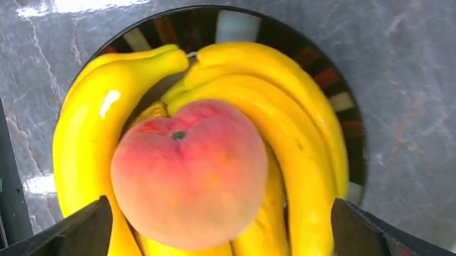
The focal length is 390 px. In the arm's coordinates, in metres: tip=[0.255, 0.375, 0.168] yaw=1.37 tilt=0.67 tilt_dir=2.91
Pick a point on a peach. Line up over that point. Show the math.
Peach: pixel (190, 170)
Spot straight below the gripper: (220, 189)
Gap right in the picture ≈ -0.013 m
Gap up in the picture ≈ 0.009 m
Picture right, in the arm's axes = (cos(yaw), sin(yaw)) = (cos(1.37), sin(1.37)) = (0.199, 0.980)
Picture up, in the arm's axes = (-sin(yaw), cos(yaw)) = (-0.980, 0.199)
Move = gap right × picture right + gap up × picture up = -0.013 × (0.199, 0.980) + 0.009 × (-0.980, 0.199) = (-0.011, -0.011) m
New position = tip + move = (0.255, 0.375) + (-0.011, -0.011) = (0.244, 0.364) m
Length of the move = √((-0.011)² + (-0.011)²) = 0.016 m
Lined up before the move (within 0.02 m)? 0.016 < 0.02, so yes
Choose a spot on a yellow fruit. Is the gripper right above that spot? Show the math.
Yellow fruit: pixel (101, 102)
Spot straight below the gripper: (220, 189)
Gap right in the picture ≈ -0.063 m
Gap up in the picture ≈ 0.037 m
Picture right, in the arm's axes = (cos(yaw), sin(yaw)) = (cos(1.37), sin(1.37)) = (0.199, 0.980)
Picture up, in the arm's axes = (-sin(yaw), cos(yaw)) = (-0.980, 0.199)
Move = gap right × picture right + gap up × picture up = -0.063 × (0.199, 0.980) + 0.037 × (-0.980, 0.199) = (-0.049, -0.054) m
New position = tip + move = (0.255, 0.375) + (-0.049, -0.054) = (0.206, 0.321) m
Length of the move = √((-0.049)² + (-0.054)²) = 0.073 m
Lined up (within 0.02 m)? 0.073 ≥ 0.02, so no
